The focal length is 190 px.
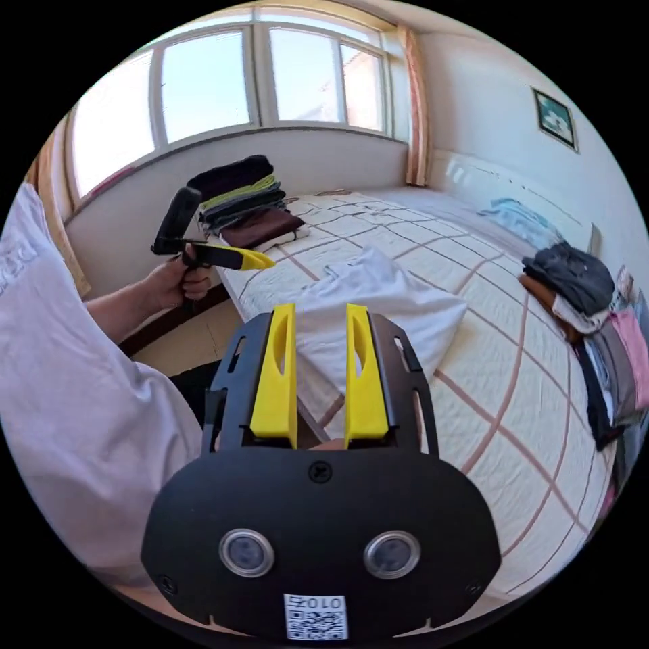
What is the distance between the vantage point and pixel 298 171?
94.0 centimetres

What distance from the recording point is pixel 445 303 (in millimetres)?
297

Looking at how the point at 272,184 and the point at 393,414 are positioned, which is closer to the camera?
the point at 393,414

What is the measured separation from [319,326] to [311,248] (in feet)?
0.916

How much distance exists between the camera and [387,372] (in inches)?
3.07

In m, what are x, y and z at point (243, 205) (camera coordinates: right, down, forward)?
(-0.319, -0.497, 0.605)

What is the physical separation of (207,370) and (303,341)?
272mm

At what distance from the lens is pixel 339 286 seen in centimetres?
35.2

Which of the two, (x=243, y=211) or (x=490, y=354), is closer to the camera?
(x=490, y=354)

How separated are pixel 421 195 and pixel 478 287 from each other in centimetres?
131.5

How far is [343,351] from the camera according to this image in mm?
266

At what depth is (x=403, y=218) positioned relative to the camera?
67.5 cm

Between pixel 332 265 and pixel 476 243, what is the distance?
0.636 m

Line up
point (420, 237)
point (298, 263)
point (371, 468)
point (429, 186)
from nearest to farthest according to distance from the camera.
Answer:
point (371, 468) → point (298, 263) → point (420, 237) → point (429, 186)

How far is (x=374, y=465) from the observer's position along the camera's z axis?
0.046 m

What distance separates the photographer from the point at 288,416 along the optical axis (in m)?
0.064

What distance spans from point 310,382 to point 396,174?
6.512 ft

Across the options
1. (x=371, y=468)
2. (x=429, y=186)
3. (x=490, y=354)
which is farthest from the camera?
(x=429, y=186)

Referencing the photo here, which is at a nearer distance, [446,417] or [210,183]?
[446,417]

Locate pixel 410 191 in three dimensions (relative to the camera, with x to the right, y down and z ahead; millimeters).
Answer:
(701, -1145, 1201)

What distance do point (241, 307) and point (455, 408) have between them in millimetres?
465

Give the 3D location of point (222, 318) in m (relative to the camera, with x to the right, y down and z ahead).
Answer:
(-0.708, -0.100, 1.199)

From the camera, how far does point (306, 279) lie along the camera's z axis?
0.378 metres
